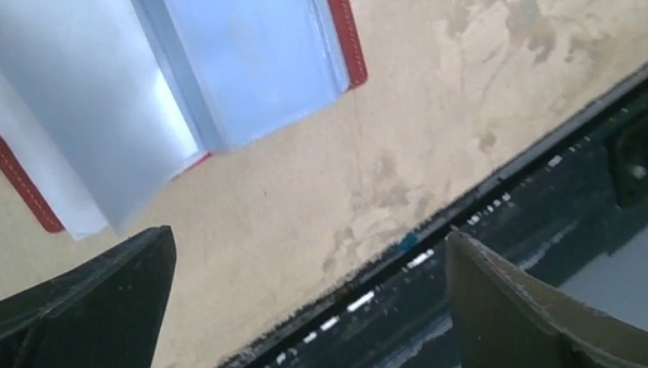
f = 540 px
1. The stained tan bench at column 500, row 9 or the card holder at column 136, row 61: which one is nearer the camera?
I'd say the card holder.
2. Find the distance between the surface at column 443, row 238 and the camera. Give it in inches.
It's roughly 14 in from the lens.
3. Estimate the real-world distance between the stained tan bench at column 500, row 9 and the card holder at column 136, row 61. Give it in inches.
Roughly 8 in in a straight line.
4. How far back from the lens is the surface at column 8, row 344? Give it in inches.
The depth is 3 in.
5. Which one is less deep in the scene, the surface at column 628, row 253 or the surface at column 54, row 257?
Going with the surface at column 54, row 257.
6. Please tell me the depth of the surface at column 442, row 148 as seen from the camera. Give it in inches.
12 in from the camera.
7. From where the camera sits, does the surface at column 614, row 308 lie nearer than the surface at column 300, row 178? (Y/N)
N
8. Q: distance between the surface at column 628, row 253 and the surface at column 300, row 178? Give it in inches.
roughly 12 in
